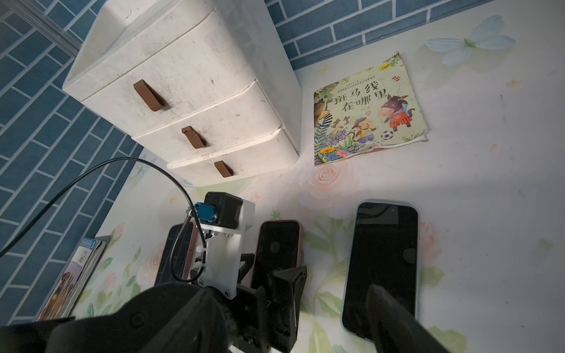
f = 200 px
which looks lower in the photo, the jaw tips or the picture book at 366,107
the jaw tips
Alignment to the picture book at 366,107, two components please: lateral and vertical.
right 0.145 m and up 0.042 m
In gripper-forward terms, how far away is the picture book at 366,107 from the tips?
about 0.319 m
